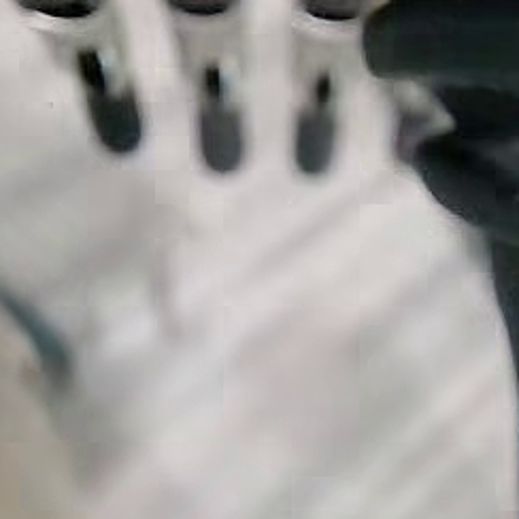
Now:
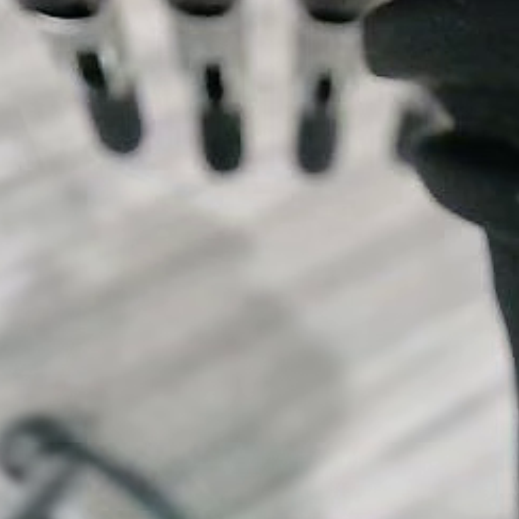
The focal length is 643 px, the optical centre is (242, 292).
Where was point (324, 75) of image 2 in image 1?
on the gripper
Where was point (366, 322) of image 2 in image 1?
hidden
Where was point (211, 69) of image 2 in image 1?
on the gripper
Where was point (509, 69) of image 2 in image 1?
on the gripper
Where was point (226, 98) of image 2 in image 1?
on the gripper
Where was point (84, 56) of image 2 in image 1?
on the gripper
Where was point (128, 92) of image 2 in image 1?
on the gripper
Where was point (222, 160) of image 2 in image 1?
on the gripper
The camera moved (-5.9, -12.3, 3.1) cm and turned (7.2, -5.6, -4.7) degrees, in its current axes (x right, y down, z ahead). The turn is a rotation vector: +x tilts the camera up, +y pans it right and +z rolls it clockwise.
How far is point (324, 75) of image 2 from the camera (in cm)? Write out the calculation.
Same point in image 1: it moves with the camera, so can't triangulate
Depth ≈ 16.1 cm
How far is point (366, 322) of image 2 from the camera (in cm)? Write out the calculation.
Same point in image 1: hidden, so can't triangulate
Depth ≈ 60.5 cm
